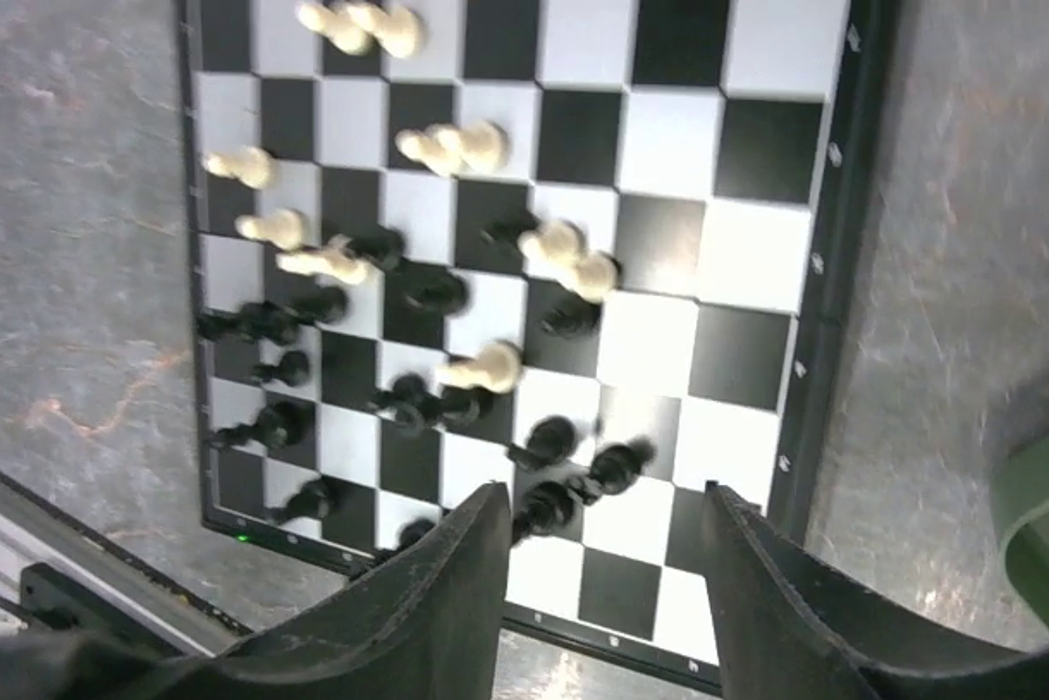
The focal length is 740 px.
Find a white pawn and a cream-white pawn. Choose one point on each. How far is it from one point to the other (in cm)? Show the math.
White pawn: at (281, 227), depth ≈ 29.0 cm
Cream-white pawn: at (487, 370), depth ≈ 26.4 cm
Difference in the image plane ≈ 10.4 cm
Depth difference = 29.0 − 26.4 = 2.6 cm
Straight-line distance = √(difference in the image plane² + depth difference²) = √(10.4² + 2.6²) = 10.7 cm
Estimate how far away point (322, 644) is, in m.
0.074
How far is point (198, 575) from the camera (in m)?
0.393
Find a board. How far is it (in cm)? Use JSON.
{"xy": [685, 110], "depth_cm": 23.1}
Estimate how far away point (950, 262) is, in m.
0.228
